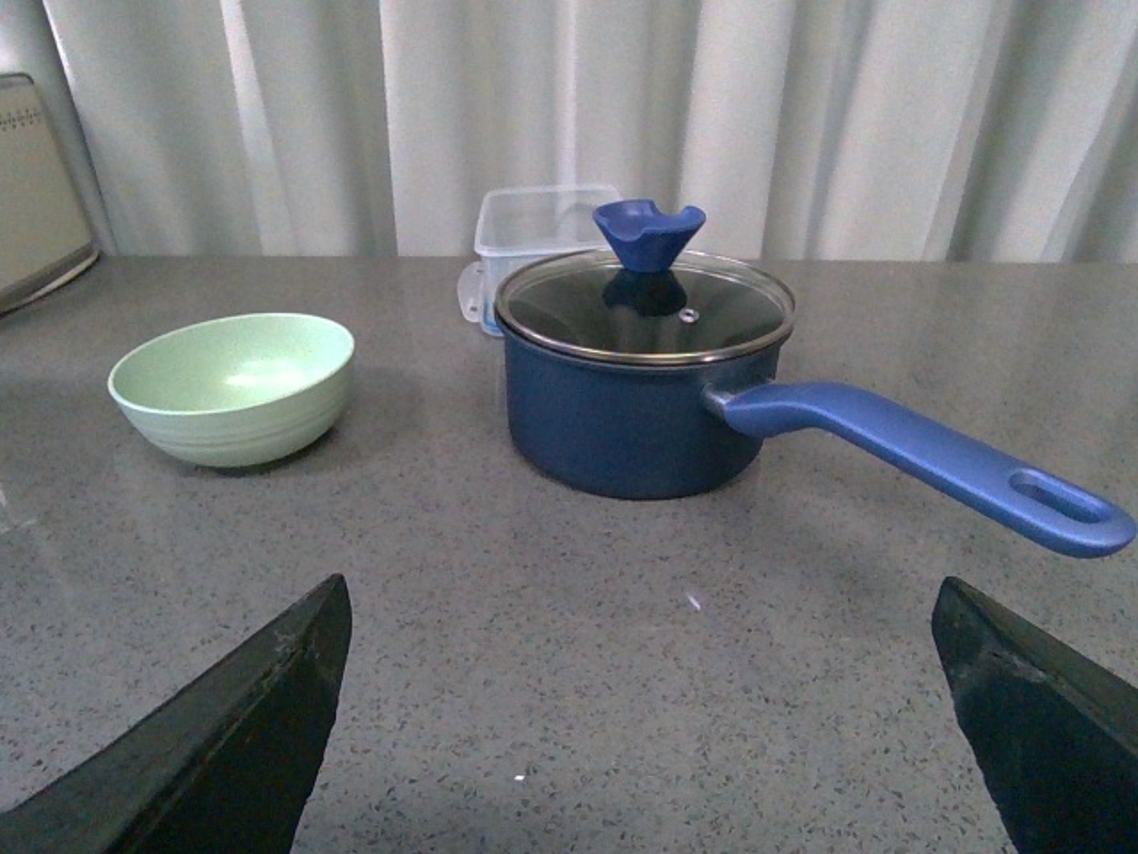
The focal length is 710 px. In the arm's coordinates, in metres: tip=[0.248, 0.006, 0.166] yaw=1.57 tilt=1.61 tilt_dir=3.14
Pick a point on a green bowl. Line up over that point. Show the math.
Green bowl: pixel (232, 392)
Where the gripper would land: below the image
Error right in the image ≈ -0.238 m
Error up in the image ≈ 0.348 m
Image right, in the arm's axes = (cos(yaw), sin(yaw)) = (cos(1.57), sin(1.57)) = (0.001, 1.000)
Image up, in the arm's axes = (-sin(yaw), cos(yaw)) = (-1.000, 0.001)
Move = error right × image right + error up × image up = -0.238 × (0.001, 1.000) + 0.348 × (-1.000, 0.001) = (-0.348, -0.238) m
New position = tip + move = (0.248, 0.006) + (-0.348, -0.238) = (-0.100, -0.232) m
Length of the move = √((-0.348)² + (-0.238)²) = 0.422 m
Lined up to begin with (within 0.02 m)? 0.422 ≥ 0.02, so no
